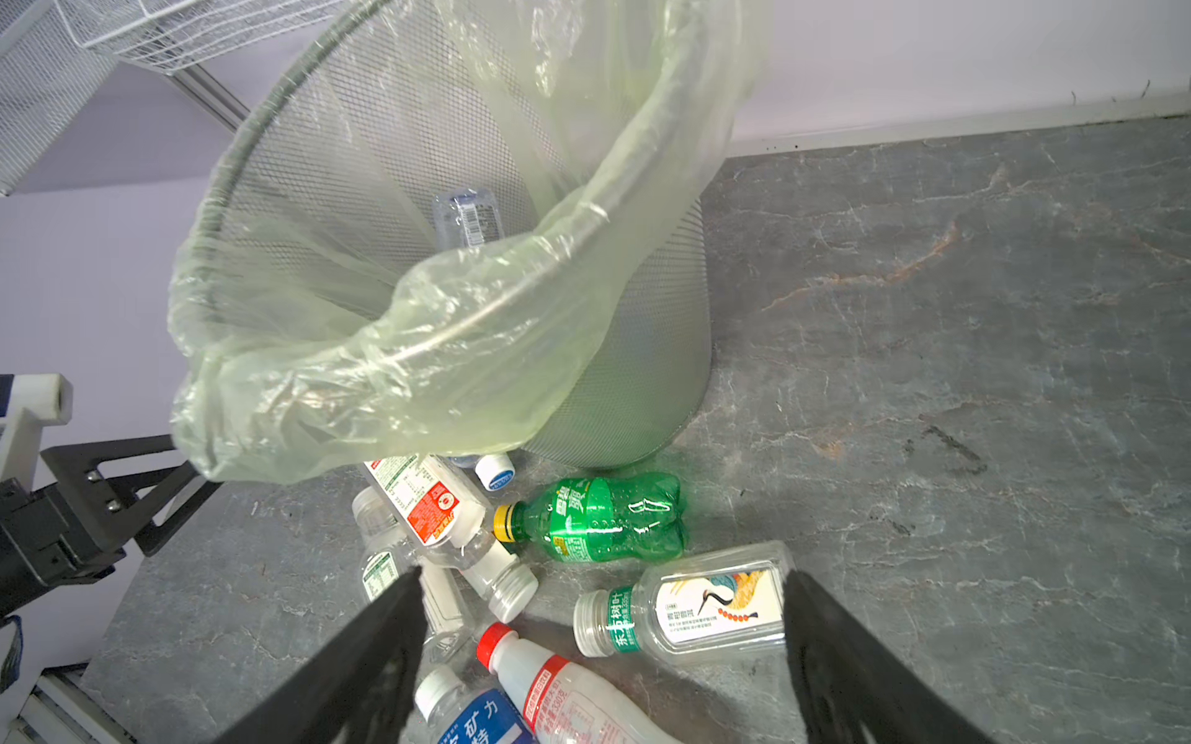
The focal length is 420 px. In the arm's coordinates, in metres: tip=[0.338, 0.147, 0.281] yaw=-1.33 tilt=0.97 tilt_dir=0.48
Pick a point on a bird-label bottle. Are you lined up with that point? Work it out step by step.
Bird-label bottle: at (701, 611)
Spot straight below the gripper: (710, 595)
Offset right in the image ≈ -0.007 m
Offset up in the image ≈ -0.009 m
Image right, in the arm's axes = (cos(yaw), sin(yaw)) = (cos(-1.33), sin(-1.33)) = (0.238, -0.971)
Image up, in the arm's axes = (-sin(yaw), cos(yaw)) = (0.971, 0.238)
Move = offset right × image right + offset up × image up = -0.007 × (0.238, -0.971) + (-0.009) × (0.971, 0.238) = (-0.010, 0.005) m
Goal = tip + move = (0.338, 0.147) + (-0.010, 0.005) = (0.328, 0.152) m
Distance to move = √((-0.010)² + 0.005²) = 0.011 m
Lined up (within 0.02 m)? 0.011 < 0.02, so yes
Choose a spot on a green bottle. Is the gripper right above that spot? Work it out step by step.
Green bottle: at (597, 520)
Spot straight below the gripper: (710, 595)
Offset right in the image ≈ -0.079 m
Offset up in the image ≈ 0.046 m
Image right, in the arm's axes = (cos(yaw), sin(yaw)) = (cos(-1.33), sin(-1.33)) = (0.238, -0.971)
Image up, in the arm's axes = (-sin(yaw), cos(yaw)) = (0.971, 0.238)
Move = offset right × image right + offset up × image up = -0.079 × (0.238, -0.971) + 0.046 × (0.971, 0.238) = (0.026, 0.088) m
Goal = tip + move = (0.338, 0.147) + (0.026, 0.088) = (0.364, 0.235) m
Distance to move = √(0.026² + 0.088²) = 0.092 m
Lined up (within 0.02 m)? 0.092 ≥ 0.02, so no
